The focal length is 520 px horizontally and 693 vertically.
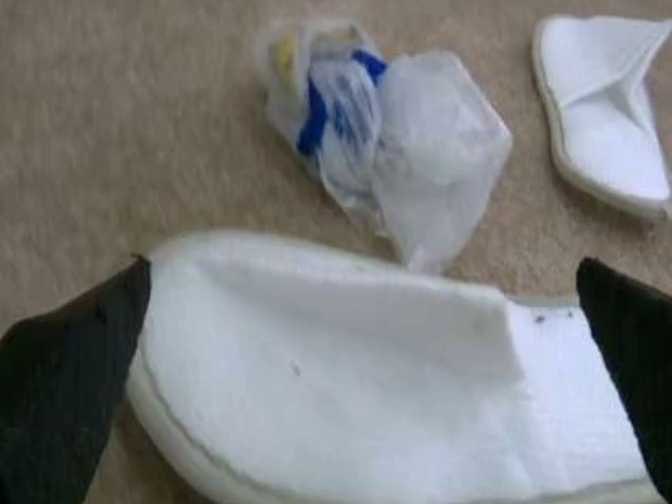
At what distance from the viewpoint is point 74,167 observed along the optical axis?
0.269m

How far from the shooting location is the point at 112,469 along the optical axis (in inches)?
7.15

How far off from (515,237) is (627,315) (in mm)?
231

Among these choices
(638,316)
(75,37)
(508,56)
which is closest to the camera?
(638,316)

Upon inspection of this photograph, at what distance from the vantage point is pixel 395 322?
219 mm

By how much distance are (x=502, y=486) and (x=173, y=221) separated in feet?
0.585

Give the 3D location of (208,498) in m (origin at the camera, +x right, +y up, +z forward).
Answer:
(-0.046, -0.067, 0.185)

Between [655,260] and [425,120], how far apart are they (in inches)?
8.16

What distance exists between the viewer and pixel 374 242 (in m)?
0.294

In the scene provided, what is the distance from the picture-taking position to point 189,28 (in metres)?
0.388

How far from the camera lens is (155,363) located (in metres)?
0.185

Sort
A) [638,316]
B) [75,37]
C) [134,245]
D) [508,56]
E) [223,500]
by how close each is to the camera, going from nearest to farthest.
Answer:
[638,316], [223,500], [134,245], [75,37], [508,56]

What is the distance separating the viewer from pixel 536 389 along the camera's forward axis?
0.771 ft

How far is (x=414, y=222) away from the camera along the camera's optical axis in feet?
0.907

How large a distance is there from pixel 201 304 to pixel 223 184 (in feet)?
0.313

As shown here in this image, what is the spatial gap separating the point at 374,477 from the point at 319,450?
0.022 m

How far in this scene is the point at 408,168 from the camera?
0.273 meters

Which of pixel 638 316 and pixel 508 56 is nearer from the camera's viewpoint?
pixel 638 316

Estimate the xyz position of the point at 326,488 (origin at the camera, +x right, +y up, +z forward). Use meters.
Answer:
(-0.003, -0.062, 0.181)

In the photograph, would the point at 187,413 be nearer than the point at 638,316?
No

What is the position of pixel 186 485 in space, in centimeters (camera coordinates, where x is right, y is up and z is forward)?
(-5.4, -6.4, 18.6)

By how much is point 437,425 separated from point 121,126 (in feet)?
0.704

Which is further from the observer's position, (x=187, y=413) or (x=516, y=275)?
(x=516, y=275)
